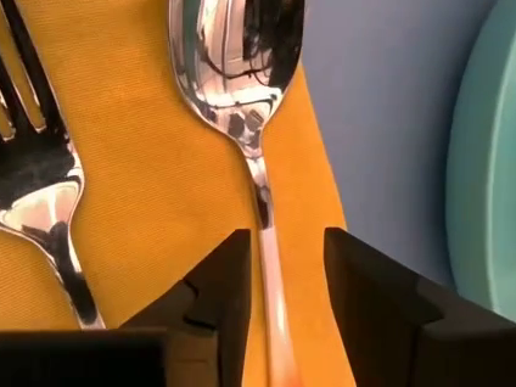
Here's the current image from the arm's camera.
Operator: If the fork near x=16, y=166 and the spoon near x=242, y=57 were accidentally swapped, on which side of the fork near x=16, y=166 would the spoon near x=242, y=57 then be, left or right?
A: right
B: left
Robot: B
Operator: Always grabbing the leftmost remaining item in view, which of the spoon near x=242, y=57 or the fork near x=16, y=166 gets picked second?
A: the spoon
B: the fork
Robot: A
